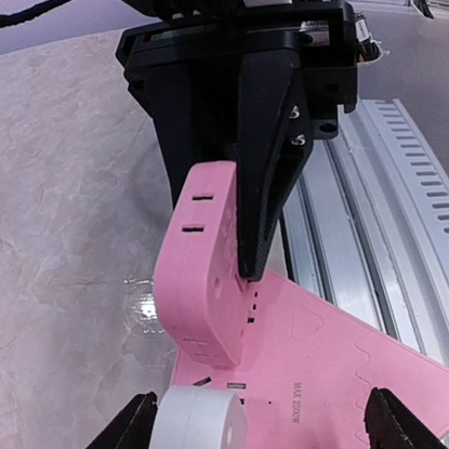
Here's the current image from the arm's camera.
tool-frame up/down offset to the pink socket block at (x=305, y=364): 2.0 cm down
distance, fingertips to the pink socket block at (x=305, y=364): 4.5 cm
